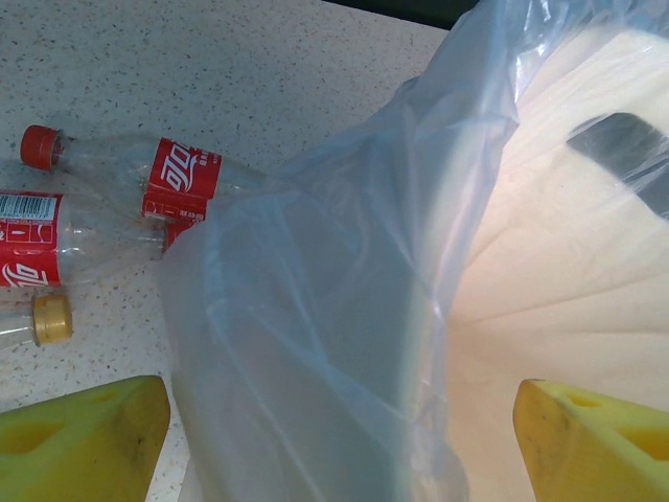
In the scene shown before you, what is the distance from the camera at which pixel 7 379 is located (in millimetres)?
267

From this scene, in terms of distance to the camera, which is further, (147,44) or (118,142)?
(147,44)

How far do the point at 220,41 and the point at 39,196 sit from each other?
0.242 m

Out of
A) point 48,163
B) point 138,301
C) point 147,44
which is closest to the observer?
point 48,163

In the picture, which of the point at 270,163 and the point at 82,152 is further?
the point at 270,163

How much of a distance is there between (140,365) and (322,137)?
277 millimetres

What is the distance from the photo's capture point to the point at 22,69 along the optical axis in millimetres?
320

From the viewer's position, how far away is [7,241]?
0.235 metres

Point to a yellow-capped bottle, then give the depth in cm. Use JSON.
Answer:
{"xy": [42, 319], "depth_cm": 24.6}

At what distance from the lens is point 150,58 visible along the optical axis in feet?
1.210

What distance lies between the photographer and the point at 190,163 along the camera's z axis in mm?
296

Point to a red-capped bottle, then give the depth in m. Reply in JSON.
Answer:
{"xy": [157, 172], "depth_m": 0.286}

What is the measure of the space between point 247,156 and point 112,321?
185 mm

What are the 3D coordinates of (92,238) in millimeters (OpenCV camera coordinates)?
(-171, -8, 285)

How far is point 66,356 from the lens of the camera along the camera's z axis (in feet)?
0.931

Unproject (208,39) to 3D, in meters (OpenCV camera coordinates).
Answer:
(-0.125, -0.210, 0.401)

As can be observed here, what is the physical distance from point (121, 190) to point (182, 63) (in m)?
0.163

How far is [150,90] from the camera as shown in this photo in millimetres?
361

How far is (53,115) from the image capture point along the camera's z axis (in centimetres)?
32.1
